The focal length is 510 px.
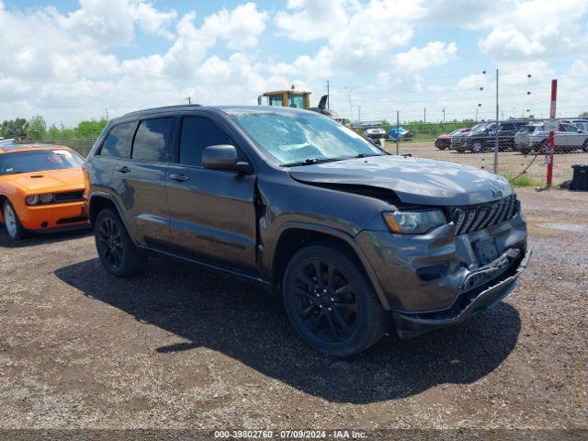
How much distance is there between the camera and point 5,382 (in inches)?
142

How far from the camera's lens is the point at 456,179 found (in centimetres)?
362

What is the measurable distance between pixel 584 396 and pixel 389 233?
1499 mm

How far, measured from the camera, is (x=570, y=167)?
1655cm

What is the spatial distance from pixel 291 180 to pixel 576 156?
2121 cm

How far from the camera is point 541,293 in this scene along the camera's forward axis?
475 centimetres

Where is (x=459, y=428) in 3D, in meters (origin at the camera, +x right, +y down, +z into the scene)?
(0.91, 1.14, 2.82)

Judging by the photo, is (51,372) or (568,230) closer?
(51,372)

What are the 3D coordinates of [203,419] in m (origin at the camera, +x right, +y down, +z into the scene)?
(-0.53, 1.17, 3.02)

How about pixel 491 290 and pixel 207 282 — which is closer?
pixel 491 290

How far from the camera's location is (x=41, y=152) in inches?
373

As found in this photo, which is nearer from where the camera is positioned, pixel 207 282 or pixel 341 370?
pixel 341 370

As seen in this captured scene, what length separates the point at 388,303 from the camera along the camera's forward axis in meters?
3.28

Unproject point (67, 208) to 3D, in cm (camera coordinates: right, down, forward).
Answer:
(-352, -19, 800)

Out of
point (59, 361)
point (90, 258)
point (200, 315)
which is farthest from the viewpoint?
point (90, 258)

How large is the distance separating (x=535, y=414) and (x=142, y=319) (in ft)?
10.6

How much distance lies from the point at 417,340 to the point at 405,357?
11.9 inches

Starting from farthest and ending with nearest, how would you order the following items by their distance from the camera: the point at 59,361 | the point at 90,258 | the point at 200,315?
1. the point at 90,258
2. the point at 200,315
3. the point at 59,361

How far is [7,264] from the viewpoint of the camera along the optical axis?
6914 mm

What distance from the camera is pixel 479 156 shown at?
2227 centimetres

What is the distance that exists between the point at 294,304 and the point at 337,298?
408 mm

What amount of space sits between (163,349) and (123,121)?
9.49ft

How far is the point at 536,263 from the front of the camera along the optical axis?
5.71 m
